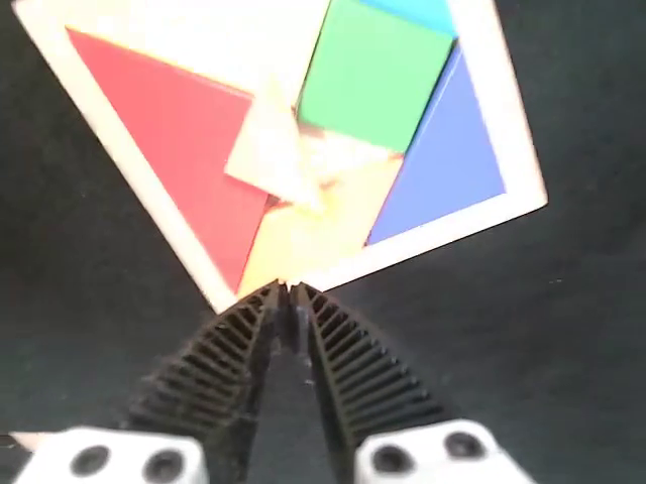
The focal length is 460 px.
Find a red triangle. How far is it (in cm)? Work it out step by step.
Location: (172, 131)
Endpoints: (149, 162), (248, 98)
Apparent span = √((248 − 149)² + (162 − 98)²) = 118 px
Actual span ≈ 3.8 cm
Distance = focal length × actual span ÷ apparent span = 460 × 3.8 ÷ 118 = 14.8 cm
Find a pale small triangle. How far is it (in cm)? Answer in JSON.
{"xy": [270, 152], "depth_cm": 14.2}
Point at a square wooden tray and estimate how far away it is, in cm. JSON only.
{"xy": [518, 121], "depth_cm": 14.0}
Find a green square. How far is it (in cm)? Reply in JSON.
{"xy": [380, 81], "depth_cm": 13.3}
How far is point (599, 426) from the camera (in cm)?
20.5
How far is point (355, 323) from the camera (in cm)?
11.1
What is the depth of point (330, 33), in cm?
13.0
